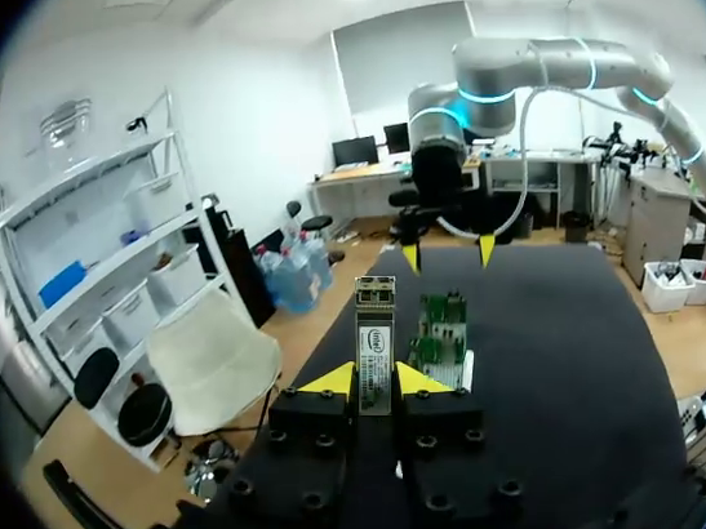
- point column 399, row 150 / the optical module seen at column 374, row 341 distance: 120.1 inches
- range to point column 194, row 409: 32.7 inches
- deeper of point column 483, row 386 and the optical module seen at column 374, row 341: point column 483, row 386
